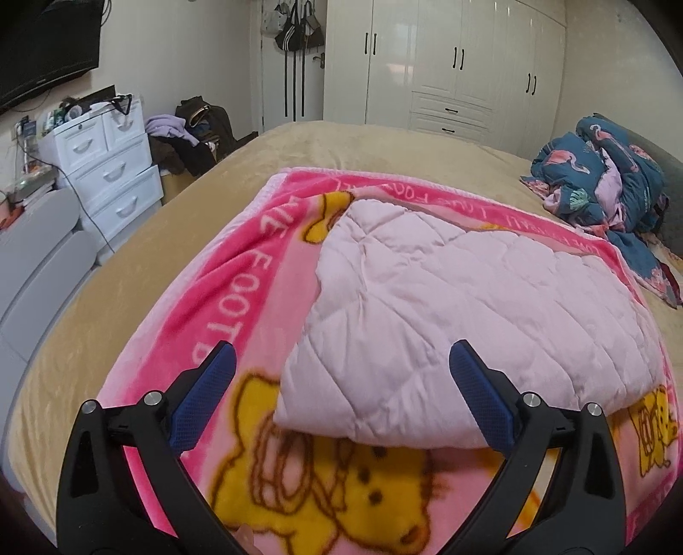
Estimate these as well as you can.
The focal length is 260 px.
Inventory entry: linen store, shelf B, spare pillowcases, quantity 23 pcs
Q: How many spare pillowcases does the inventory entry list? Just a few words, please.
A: 23 pcs
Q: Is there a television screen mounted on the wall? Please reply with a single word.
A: Yes
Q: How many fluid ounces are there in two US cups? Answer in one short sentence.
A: Two US cups hold 16 US fluid ounces.
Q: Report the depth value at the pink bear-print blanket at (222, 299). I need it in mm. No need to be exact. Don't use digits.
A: three hundred twenty millimetres
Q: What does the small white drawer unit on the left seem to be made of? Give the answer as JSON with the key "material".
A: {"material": "plastic"}
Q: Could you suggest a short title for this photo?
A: Folding Bedding in the Bedroom
